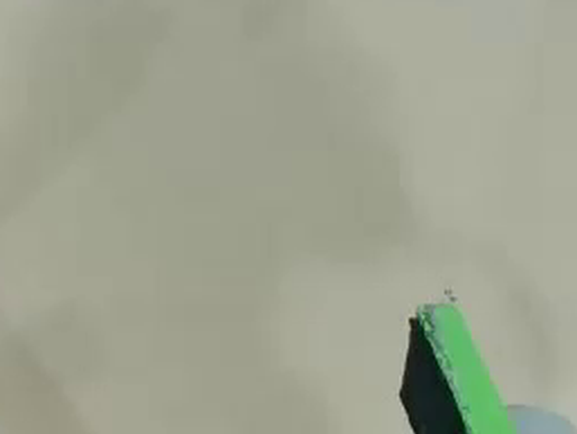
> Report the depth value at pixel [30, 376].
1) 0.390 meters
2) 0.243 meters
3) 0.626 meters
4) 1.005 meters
2) 0.243 meters
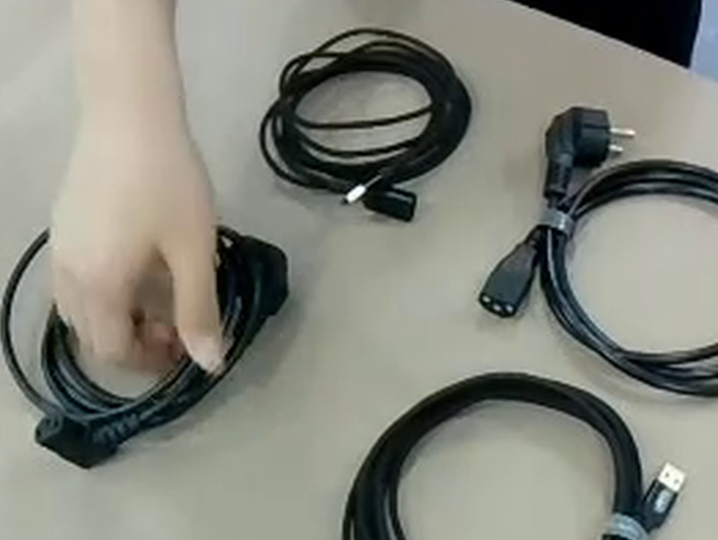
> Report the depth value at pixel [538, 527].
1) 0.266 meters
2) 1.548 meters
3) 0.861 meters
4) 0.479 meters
4) 0.479 meters
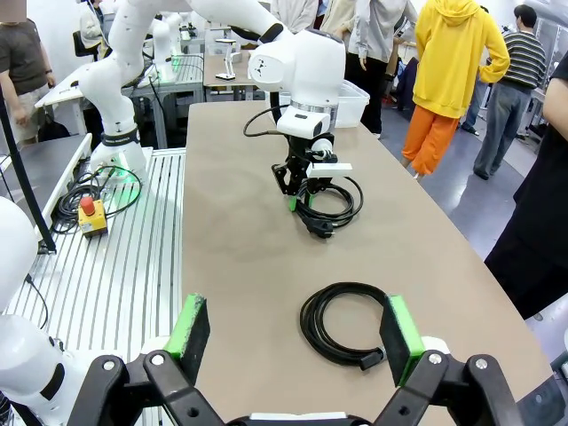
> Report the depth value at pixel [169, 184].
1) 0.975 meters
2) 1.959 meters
1) 0.975 meters
